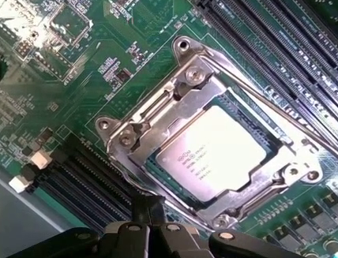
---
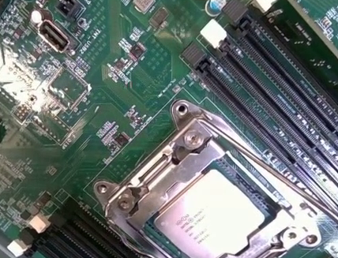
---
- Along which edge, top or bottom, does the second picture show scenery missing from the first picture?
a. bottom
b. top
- b
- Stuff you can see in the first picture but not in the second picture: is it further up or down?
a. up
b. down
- b
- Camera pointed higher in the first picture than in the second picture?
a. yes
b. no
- b
